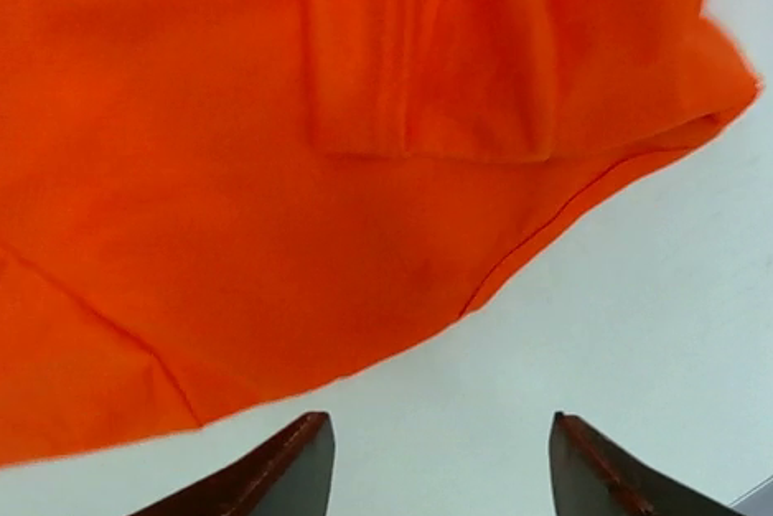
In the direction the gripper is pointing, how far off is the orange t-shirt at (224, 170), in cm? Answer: Estimated 14.1 cm.
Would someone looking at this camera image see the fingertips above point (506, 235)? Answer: No.
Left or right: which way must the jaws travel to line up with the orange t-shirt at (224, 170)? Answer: Left.
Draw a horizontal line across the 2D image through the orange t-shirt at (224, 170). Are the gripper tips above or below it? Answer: The gripper tips appear below the orange t-shirt at (224, 170) in the 2D image.
